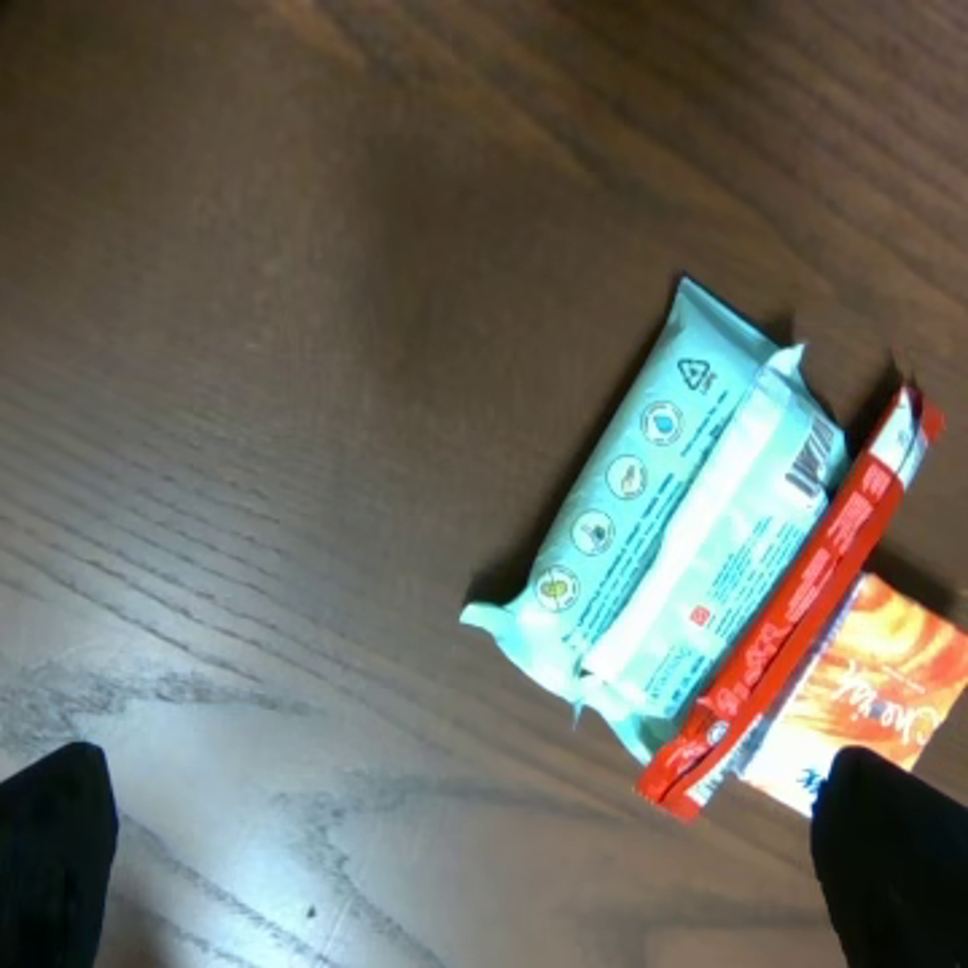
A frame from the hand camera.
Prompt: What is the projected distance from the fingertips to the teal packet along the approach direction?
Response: It's 15 cm.

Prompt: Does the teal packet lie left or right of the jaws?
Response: Right, no doubt.

